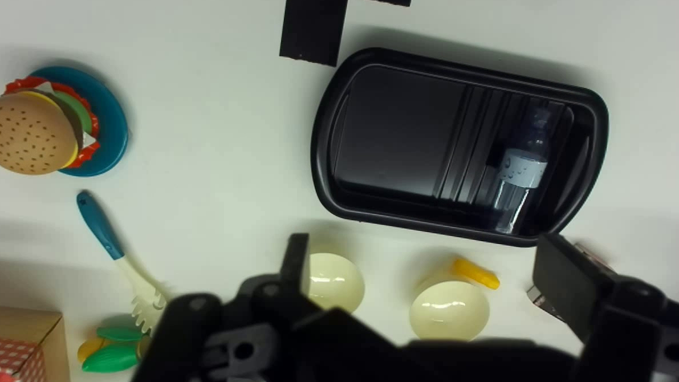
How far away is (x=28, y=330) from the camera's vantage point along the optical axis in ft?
1.36

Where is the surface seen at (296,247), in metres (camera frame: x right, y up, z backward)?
(-0.015, -0.019, -0.142)

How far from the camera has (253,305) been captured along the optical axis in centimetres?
11.1

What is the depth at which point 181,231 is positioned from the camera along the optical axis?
422 millimetres

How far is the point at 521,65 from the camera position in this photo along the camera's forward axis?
36.2 centimetres

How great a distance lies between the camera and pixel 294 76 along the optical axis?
363 millimetres

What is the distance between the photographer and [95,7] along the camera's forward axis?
33.8 cm

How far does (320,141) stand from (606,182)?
28.2cm

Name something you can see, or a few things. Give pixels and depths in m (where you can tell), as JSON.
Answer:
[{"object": "teal plate", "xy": [116, 126], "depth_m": 0.366}, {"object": "short yellow stick", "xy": [475, 273], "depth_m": 0.433}, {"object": "red-checked basket", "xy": [59, 353], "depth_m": 0.456}, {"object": "black tray", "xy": [397, 129], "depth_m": 0.372}, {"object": "clear bottle", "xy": [521, 169]}, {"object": "cream bowl", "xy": [449, 311], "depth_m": 0.434}]

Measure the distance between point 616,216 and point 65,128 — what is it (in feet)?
1.66

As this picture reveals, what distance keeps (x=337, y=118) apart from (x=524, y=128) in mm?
163

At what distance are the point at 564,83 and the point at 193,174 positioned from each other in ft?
1.10

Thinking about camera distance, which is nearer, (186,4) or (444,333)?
(186,4)

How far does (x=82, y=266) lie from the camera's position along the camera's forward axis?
43.7cm

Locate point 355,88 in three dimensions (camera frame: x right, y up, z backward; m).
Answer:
(0.014, 0.087, -0.356)

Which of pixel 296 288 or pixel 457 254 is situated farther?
pixel 457 254

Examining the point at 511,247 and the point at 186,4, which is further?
the point at 511,247

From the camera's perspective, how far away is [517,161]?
1.186 ft
